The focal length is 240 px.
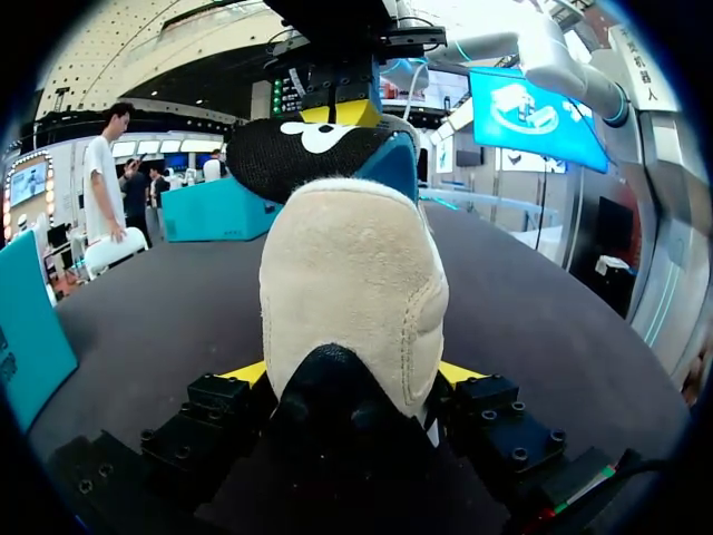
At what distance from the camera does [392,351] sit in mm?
64

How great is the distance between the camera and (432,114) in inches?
215.61

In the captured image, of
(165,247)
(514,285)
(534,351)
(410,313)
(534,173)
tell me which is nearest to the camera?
(410,313)

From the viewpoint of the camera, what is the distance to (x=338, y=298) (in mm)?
63

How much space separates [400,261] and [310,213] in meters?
0.027

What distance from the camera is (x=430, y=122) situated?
5682 mm

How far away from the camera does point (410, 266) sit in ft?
0.206

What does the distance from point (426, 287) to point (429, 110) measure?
7424 mm

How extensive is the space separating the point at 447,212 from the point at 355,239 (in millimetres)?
908

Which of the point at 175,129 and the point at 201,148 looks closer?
the point at 175,129

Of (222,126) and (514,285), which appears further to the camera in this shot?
(222,126)

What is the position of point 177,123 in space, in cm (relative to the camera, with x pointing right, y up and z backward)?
(-514.5, 436.6, -433.1)

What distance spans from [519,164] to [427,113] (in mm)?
3785

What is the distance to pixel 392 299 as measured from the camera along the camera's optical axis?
0.063 meters

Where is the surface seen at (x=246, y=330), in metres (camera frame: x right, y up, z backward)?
(-0.095, -0.051, -0.189)

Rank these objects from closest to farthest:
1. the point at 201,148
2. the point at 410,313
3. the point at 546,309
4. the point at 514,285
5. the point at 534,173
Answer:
the point at 410,313, the point at 546,309, the point at 514,285, the point at 534,173, the point at 201,148

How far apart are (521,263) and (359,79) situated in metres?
0.400

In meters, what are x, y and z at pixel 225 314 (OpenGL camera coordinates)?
(-0.129, -0.042, -0.210)

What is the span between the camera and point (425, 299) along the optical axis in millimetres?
65

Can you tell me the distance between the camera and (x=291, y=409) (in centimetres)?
6.0

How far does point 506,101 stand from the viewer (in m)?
1.016

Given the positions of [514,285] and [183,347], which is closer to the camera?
[183,347]
